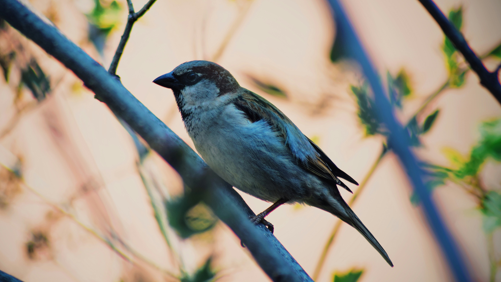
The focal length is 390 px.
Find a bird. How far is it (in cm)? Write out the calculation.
Pixel: (257, 145)
Endpoints: (168, 72), (391, 263)
Size in pixels = sqrt((391 - 168)^2 + (263 - 72)^2) = 294 px
Physical size ≈ 14.0 cm
Depth = focal length * physical size / size in pixels = 390 * 14.0 / 294 = 18.6 cm
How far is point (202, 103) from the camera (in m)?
0.196
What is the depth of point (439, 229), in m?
0.089
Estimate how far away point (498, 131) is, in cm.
15.2
